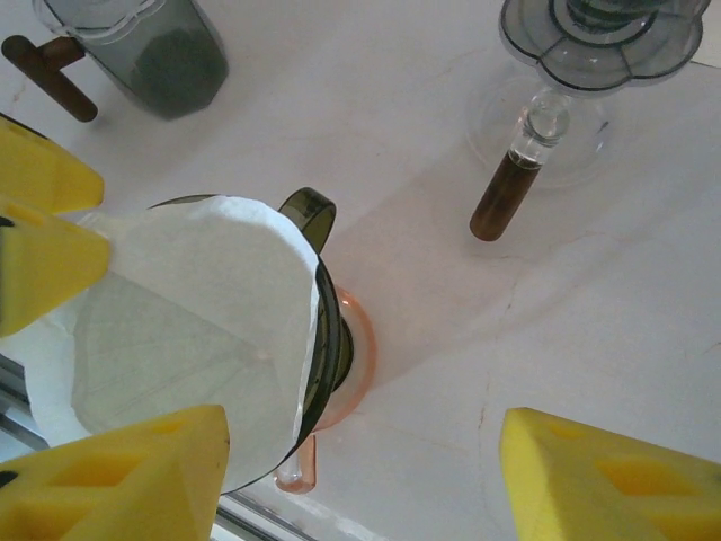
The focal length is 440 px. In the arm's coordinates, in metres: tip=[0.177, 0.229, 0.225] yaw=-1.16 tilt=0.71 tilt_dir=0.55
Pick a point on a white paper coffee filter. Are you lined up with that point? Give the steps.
White paper coffee filter: pixel (192, 327)
Spot straight below the gripper: (400, 393)
Offset right in the picture ≈ -0.086 m
Offset up in the picture ≈ 0.031 m
Picture right, in the arm's axes = (cos(yaw), sin(yaw)) = (cos(-1.16), sin(-1.16)) = (0.399, -0.917)
Picture up, in the arm's axes = (-sin(yaw), cos(yaw)) = (0.917, 0.399)
Move = offset right * picture right + offset up * picture up = -0.086 * (0.399, -0.917) + 0.031 * (0.917, 0.399) = (-0.006, 0.091) m
New position = tip + move = (0.177, 0.229) + (-0.006, 0.091) = (0.171, 0.320) m
Distance to move = sqrt((-0.006)^2 + 0.091^2) = 0.091 m
Lined up (within 0.02 m)? 0.091 >= 0.02, so no
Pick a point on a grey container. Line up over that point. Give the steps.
Grey container: pixel (169, 56)
Spot straight below the gripper: (400, 393)
Offset right in the picture ≈ -0.159 m
Offset up in the picture ≈ 0.229 m
Picture right, in the arm's axes = (cos(yaw), sin(yaw)) = (cos(-1.16), sin(-1.16)) = (0.399, -0.917)
Picture up, in the arm's axes = (-sin(yaw), cos(yaw)) = (0.917, 0.399)
Move = offset right * picture right + offset up * picture up = -0.159 * (0.399, -0.917) + 0.229 * (0.917, 0.399) = (0.147, 0.237) m
New position = tip + move = (0.177, 0.229) + (0.147, 0.237) = (0.324, 0.466) m
Distance to move = sqrt(0.147^2 + 0.237^2) = 0.279 m
Lined up before moving (within 0.02 m)? 0.279 >= 0.02, so no
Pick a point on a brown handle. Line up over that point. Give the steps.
Brown handle: pixel (501, 197)
Spot straight below the gripper: (400, 393)
Offset right in the picture ≈ 0.062 m
Offset up in the picture ≈ 0.109 m
Picture right, in the arm's axes = (cos(yaw), sin(yaw)) = (cos(-1.16), sin(-1.16)) = (0.399, -0.917)
Picture up, in the arm's axes = (-sin(yaw), cos(yaw)) = (0.917, 0.399)
Move = offset right * picture right + offset up * picture up = 0.062 * (0.399, -0.917) + 0.109 * (0.917, 0.399) = (0.125, -0.013) m
New position = tip + move = (0.177, 0.229) + (0.125, -0.013) = (0.302, 0.216) m
Distance to move = sqrt(0.125^2 + (-0.013)^2) = 0.126 m
Lined up before moving (within 0.02 m)? 0.126 >= 0.02, so no
